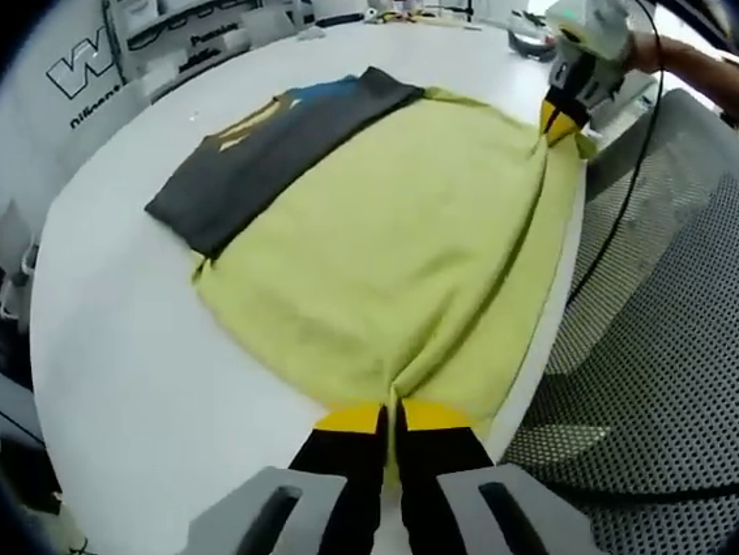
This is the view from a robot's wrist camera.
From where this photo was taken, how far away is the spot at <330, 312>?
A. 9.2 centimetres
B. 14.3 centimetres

B

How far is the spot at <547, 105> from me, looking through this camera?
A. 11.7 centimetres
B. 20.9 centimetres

B

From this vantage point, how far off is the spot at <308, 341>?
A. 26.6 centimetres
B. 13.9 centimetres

B

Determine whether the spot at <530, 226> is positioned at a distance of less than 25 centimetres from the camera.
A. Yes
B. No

A

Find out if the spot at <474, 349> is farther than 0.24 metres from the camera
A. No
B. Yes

A

